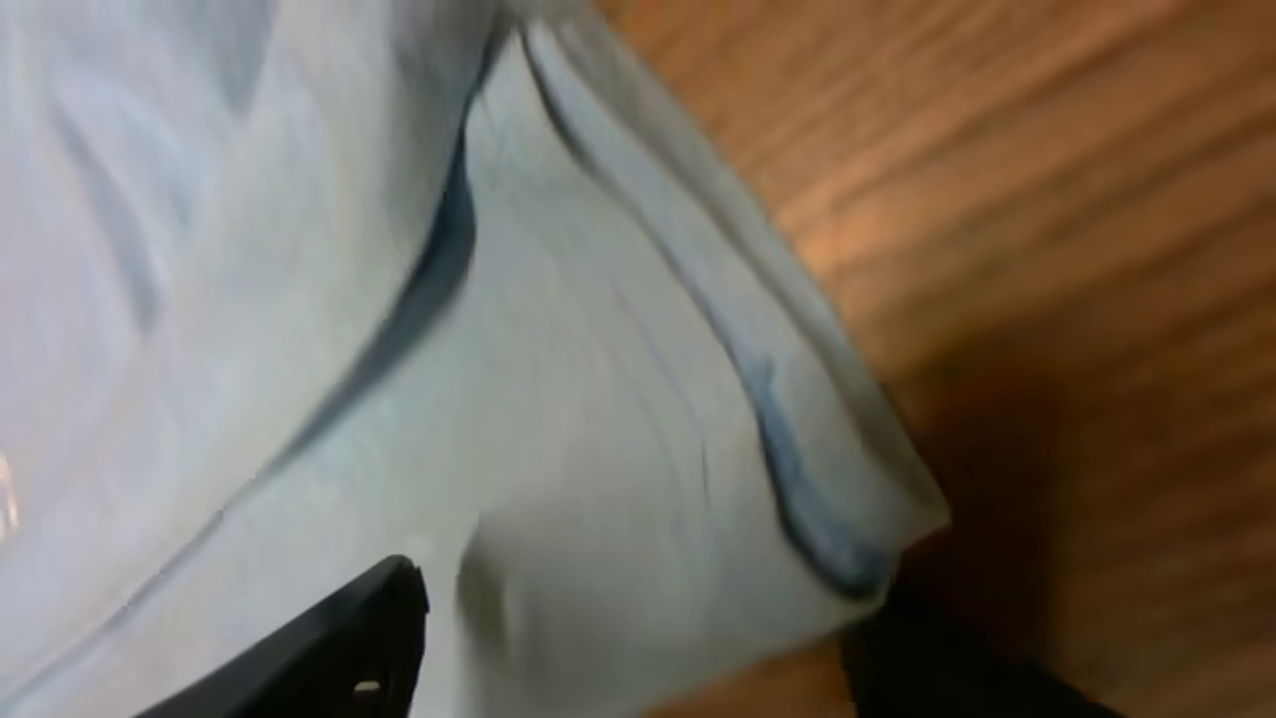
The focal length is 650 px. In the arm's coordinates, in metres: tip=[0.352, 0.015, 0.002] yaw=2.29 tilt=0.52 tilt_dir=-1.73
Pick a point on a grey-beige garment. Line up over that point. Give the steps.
Grey-beige garment: pixel (619, 447)
Going straight down, the gripper lands at: (652, 571)
Gap right in the picture ≈ -0.007 m
Gap up in the picture ≈ 0.019 m
Picture right, in the arm's axes = (cos(yaw), sin(yaw)) = (cos(2.29), sin(2.29)) = (-0.659, 0.752)
Picture up, in the arm's axes = (-sin(yaw), cos(yaw)) = (-0.752, -0.659)
Move = gap right · picture right + gap up · picture up = -0.007 · (-0.659, 0.752) + 0.019 · (-0.752, -0.659) = (-0.010, -0.018) m
New position = tip + move = (0.352, 0.015) + (-0.010, -0.018) = (0.342, -0.003) m
Length of the move = √((-0.010)² + (-0.018)²) = 0.021 m
Lined up before the move (within 0.02 m)? 0.021 ≥ 0.02, so no
